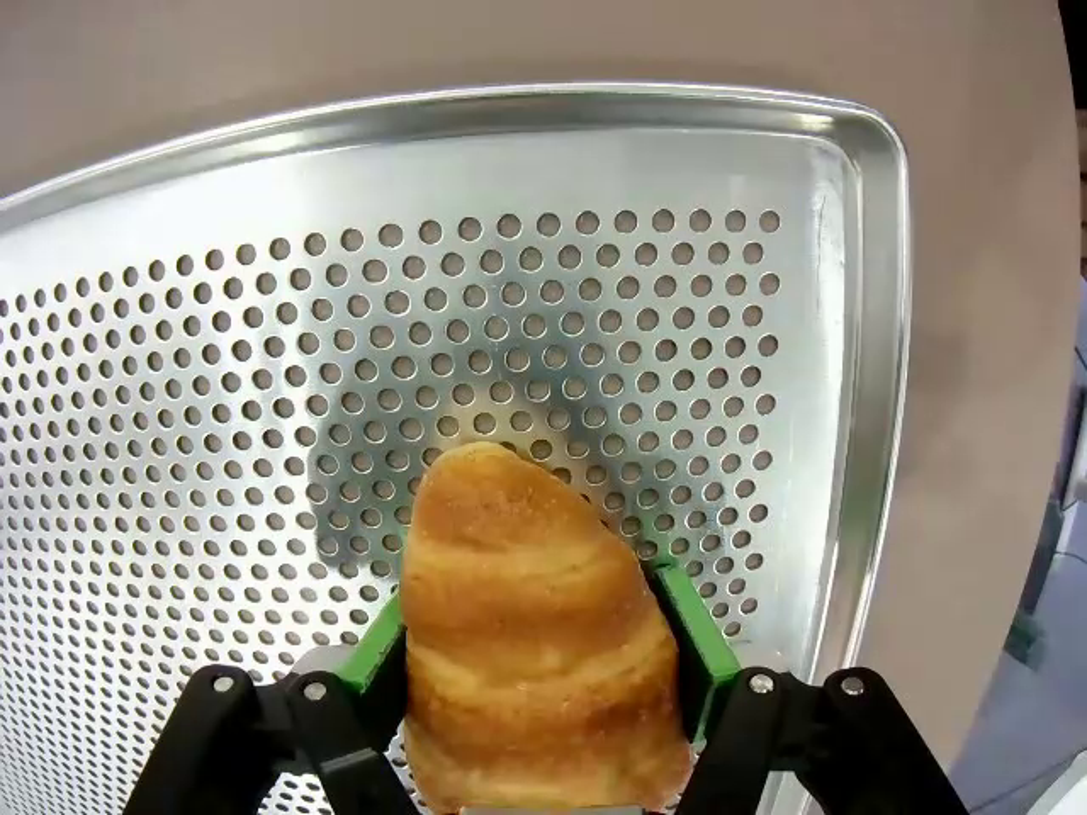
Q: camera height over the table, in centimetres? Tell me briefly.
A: The camera is at 13.0 cm.
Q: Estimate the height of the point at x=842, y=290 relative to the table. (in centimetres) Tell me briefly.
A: It's 0.0 cm up.
